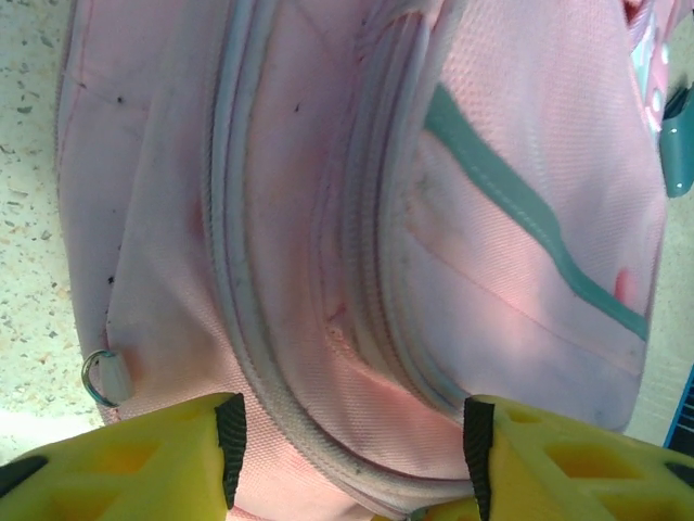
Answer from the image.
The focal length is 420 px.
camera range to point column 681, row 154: 47.5 centimetres
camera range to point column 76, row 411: 17.6 centimetres
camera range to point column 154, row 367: 10.9 centimetres
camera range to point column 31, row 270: 15.9 centimetres
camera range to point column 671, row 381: 64.5 centimetres
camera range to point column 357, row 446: 10.9 centimetres
